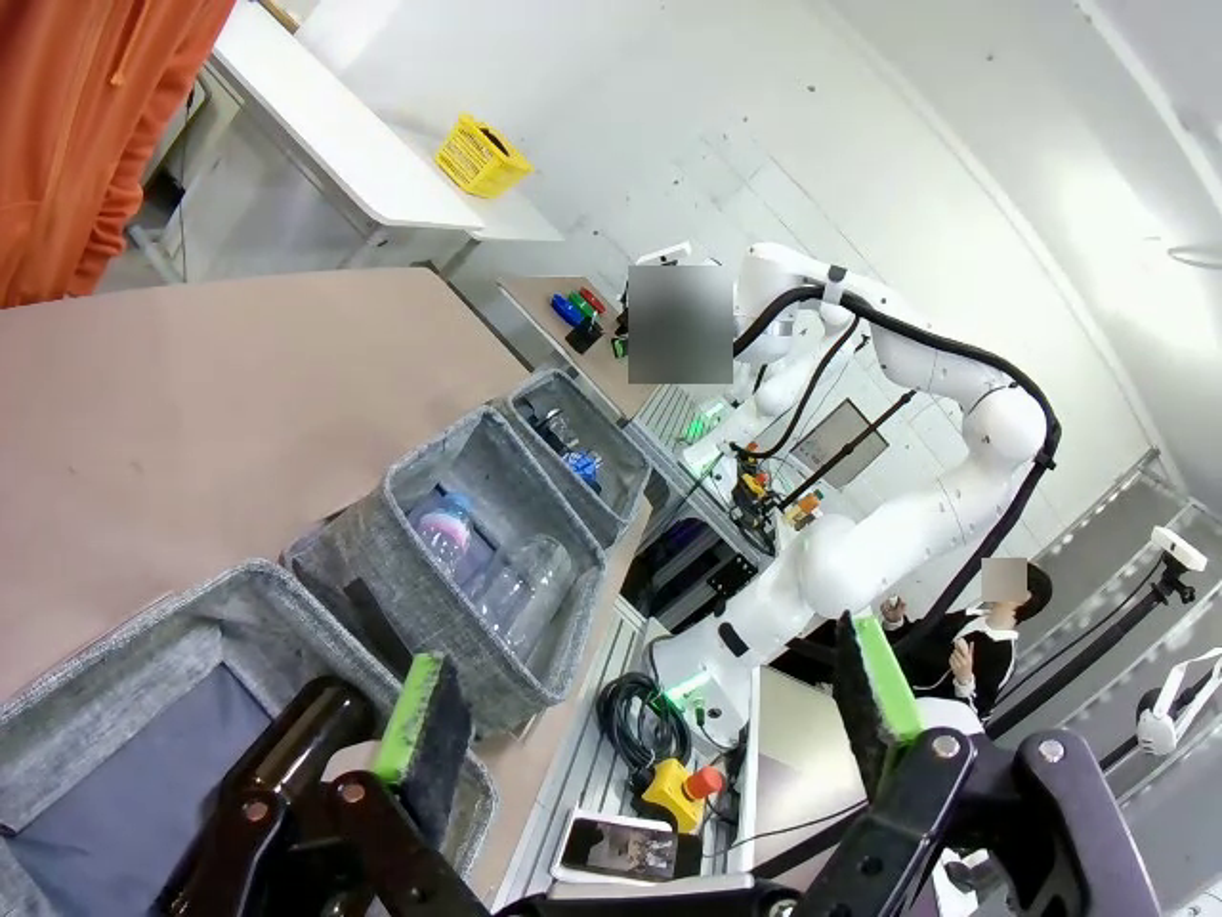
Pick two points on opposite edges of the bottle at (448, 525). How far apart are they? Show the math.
Real size ≈ 5.2 cm
Opposite edges: (434, 507), (467, 547)
Size in the image = sqrt((467 - 434)^2 + (547 - 507)^2) = 52 px
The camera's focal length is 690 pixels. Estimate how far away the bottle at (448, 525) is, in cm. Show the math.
Distance from the camera = focal length * real size / size in the image = 690 * 5.2 / 52 = 69.0 cm
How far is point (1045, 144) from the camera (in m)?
2.16
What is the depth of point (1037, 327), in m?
3.05
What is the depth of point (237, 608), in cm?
39.8
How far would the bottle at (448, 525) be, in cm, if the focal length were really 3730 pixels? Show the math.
Distance from the camera = focal length * real size / size in the image = 3730 * 5.2 / 52 = 373.0 cm
